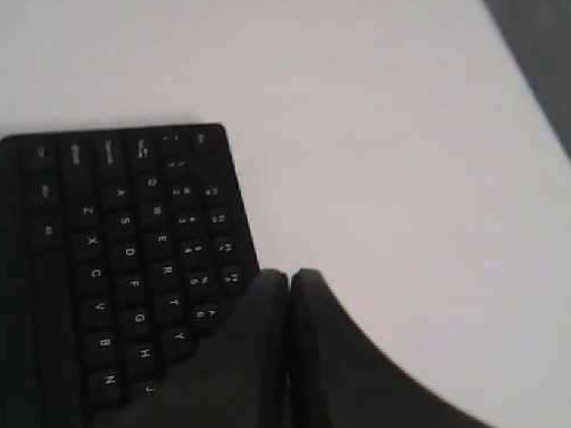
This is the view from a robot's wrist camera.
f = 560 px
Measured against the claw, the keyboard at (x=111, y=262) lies left.
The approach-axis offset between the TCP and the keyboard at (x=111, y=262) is 18.0cm.
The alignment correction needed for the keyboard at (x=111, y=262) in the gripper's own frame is 9.4cm left and 7.8cm down.
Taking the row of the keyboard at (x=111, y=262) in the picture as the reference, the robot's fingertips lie below it.
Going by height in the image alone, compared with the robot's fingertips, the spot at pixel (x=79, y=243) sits higher.
